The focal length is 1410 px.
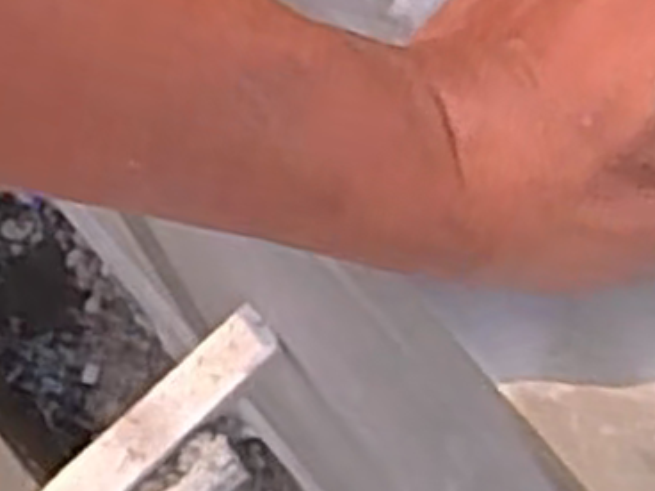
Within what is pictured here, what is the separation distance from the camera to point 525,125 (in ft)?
0.878

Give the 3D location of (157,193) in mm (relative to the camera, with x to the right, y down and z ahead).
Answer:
(-31, -9, 258)

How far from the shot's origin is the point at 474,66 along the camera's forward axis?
0.278 m

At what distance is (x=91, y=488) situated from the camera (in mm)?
860

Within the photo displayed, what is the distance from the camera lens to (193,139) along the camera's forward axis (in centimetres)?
24.9

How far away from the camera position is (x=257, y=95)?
0.249 m

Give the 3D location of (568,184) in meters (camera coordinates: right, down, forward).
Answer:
(0.046, -0.012, 0.266)

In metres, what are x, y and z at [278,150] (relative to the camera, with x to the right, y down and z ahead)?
(-0.009, -0.017, 0.255)

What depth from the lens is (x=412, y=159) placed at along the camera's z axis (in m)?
0.265

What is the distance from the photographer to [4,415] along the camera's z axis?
2497 mm

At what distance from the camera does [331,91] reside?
0.254 meters

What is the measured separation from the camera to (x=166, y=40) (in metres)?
0.239
